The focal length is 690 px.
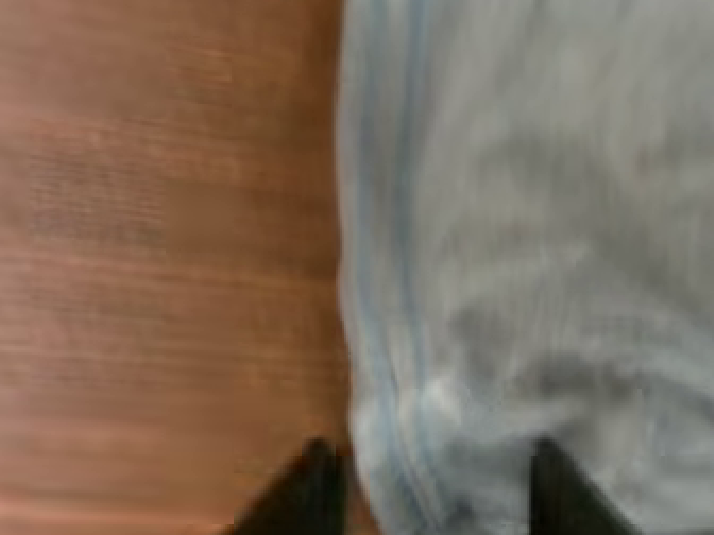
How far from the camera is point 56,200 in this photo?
0.112 meters

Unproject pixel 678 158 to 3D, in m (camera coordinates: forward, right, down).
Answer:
(0.124, 0.061, -0.021)

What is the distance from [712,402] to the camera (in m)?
0.147

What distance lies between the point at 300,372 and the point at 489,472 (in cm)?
4.7

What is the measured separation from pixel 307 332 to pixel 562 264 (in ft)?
0.162

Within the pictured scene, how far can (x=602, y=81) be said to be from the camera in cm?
11.7

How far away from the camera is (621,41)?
0.115 meters

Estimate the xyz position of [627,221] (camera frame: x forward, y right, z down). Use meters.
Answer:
(0.127, 0.052, -0.009)

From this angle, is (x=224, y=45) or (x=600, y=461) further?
(x=600, y=461)

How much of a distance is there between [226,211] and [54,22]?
37 mm

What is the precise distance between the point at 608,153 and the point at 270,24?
0.208 ft

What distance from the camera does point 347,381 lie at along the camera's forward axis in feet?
0.431

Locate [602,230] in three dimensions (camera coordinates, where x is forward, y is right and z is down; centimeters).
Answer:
(12.7, 4.7, -0.7)

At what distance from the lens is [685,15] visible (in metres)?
0.116

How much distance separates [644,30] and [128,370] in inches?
4.26

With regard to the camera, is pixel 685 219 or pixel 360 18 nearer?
pixel 360 18

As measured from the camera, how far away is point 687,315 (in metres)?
0.138

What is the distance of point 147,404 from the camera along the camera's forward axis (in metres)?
0.127

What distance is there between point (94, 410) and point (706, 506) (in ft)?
0.448

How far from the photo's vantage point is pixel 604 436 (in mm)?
145

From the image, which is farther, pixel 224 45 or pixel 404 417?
pixel 404 417
